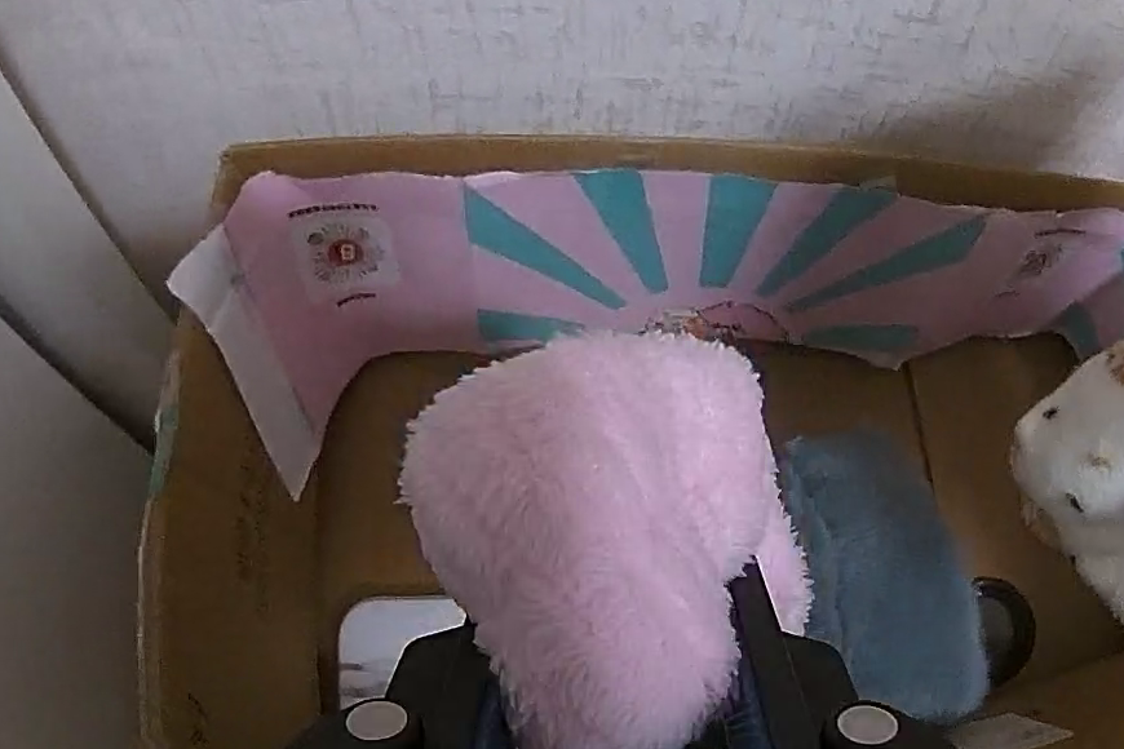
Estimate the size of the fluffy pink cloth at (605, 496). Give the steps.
Real size ~ 5.4 cm
Opposite edges: (533, 350), (712, 714)
Size in pixels = sqrt((712 - 533)**2 + (714 - 350)**2) = 406 px
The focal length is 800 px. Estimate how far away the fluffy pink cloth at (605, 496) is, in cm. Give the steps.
Distance from the camera = focal length * real size / size in pixels = 800 * 5.4 / 406 = 10.6 cm
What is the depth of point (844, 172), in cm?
23.7
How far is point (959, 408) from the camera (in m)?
0.305
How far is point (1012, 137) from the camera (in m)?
0.218
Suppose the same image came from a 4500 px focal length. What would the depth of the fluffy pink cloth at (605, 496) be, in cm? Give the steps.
Distance from the camera = focal length * real size / size in pixels = 4500 * 5.4 / 406 = 59.9 cm
